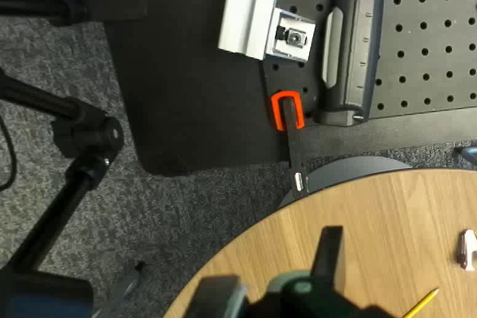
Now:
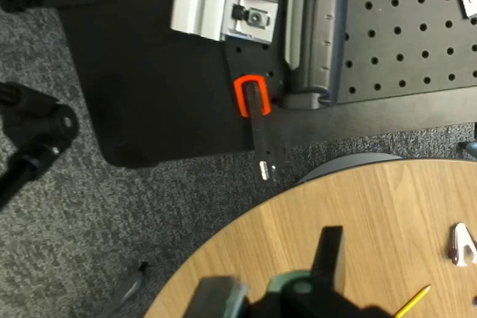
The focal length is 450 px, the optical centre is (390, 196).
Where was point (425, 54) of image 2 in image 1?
[449, 74]
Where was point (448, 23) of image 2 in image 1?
[471, 46]
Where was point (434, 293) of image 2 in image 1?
[442, 296]
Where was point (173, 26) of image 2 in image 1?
[221, 45]
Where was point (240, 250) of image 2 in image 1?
[258, 254]
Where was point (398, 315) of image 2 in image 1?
[406, 317]
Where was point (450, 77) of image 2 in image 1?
[472, 96]
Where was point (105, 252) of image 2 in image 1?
[102, 251]
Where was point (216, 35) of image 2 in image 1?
[260, 55]
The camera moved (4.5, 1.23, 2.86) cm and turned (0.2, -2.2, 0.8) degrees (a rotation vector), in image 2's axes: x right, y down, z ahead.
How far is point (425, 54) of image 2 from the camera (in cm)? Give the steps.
Same point in image 1: (449, 74)
Lens distortion: small
Corrected for the turn = (449, 74) rotated by (-0.2, 2.2, -0.8) degrees = (465, 74)
Shift in x = 465 - 425 = 40 px
Pixels from centre = 465 - 390 = 75 px
Depth = (focal length · move right - pixels from centre · move ahead) / shift = (450 · 4.5 - 75 · 2.86) / 40 = (2025 - 214.5) / 40 = 1810.5 / 40 = 45.3 cm
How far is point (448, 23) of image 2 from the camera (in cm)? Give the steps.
Same point in image 1: (471, 46)
Lens distortion: small
Corrected for the turn = (471, 46) rotated by (-0.2, 2.2, -0.8) degrees = (487, 45)
Shift in x = 487 - 448 = 39 px
Pixels from centre = 487 - 390 = 97 px
Depth = (focal length · move right - pixels from centre · move ahead) / shift = (450 · 4.5 - 97 · 2.86) / 39 = (2025 - 277.42) / 39 = 1747.58 / 39 = 44.8 cm
